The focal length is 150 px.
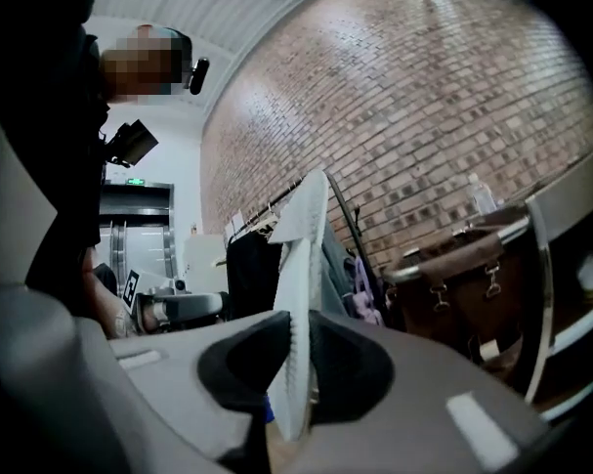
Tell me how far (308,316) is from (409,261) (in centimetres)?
64.0

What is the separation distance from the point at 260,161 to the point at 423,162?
124.2 centimetres

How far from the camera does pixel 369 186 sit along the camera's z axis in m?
0.672

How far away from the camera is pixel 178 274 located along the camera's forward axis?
6.642 ft

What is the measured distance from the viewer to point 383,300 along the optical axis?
0.438 m

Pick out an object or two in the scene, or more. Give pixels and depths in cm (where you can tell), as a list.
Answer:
- brown bag (464, 263)
- sole (303, 282): 11.0 cm

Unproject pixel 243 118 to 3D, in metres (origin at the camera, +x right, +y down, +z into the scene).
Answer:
(-0.675, -1.501, 1.534)

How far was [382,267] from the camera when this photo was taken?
25.20 inches

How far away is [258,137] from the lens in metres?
1.298

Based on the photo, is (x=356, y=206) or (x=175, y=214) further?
(x=175, y=214)

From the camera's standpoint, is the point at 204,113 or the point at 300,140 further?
the point at 204,113

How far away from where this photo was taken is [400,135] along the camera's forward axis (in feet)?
1.792

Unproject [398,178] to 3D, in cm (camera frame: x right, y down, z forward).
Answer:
(47.1, -27.5, 57.9)

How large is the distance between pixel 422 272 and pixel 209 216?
8.627 ft

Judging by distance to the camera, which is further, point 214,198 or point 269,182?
point 214,198

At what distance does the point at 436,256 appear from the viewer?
45.6cm

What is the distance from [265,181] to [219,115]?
8.145 feet

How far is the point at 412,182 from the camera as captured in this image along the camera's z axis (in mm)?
539
